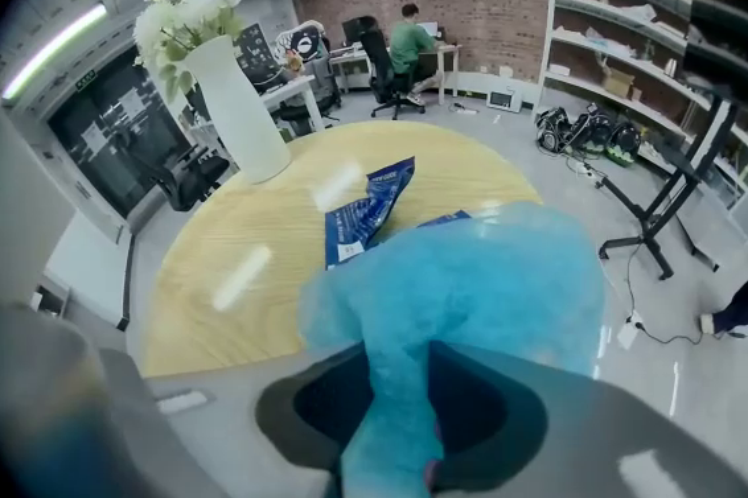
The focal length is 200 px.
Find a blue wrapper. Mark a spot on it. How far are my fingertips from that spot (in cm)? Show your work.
Where the fingertips would meet: pixel (389, 338), depth ≈ 10.7 cm
Blue wrapper: pixel (370, 210), depth ≈ 18.6 cm
Ahead = object depth − fingertip depth = 18.6 − 10.7 = 7.9 cm
Right of the fingertips ≈ -2.2 cm
Down from the fingertips ≈ -8.6 cm
Distance = √(ahead² + right² + down²) = √(7.9² + (-2.2)² + (-8.6)²) = 11.9 cm
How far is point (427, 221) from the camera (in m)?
0.20
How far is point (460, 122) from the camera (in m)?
1.97
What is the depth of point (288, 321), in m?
0.15
